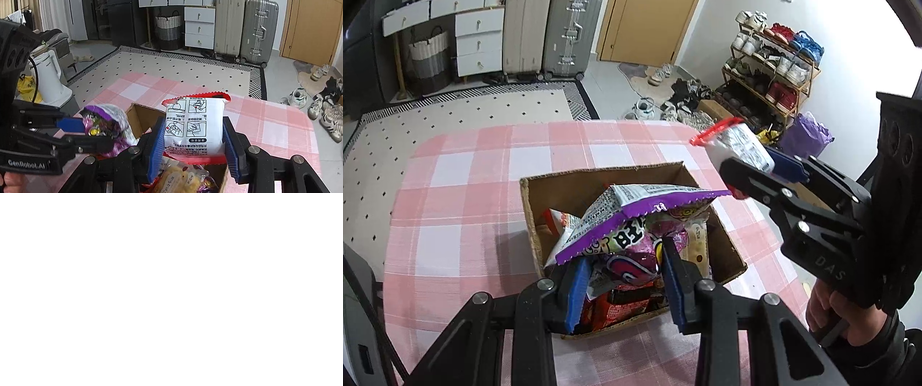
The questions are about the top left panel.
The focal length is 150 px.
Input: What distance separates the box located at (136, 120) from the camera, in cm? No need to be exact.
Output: 31 cm
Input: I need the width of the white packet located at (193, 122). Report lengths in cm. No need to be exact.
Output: 4 cm
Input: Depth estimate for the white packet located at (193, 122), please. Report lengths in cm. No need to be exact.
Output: 11 cm
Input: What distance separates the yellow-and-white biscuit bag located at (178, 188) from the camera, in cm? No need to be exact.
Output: 18 cm
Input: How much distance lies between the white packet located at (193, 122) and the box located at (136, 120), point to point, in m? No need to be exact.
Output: 0.24 m
